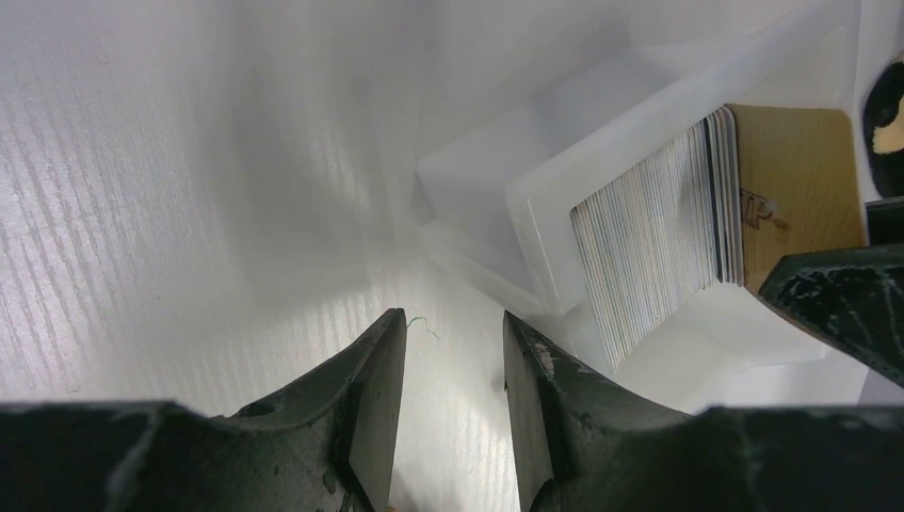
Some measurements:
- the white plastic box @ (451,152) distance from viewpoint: 0.156 m
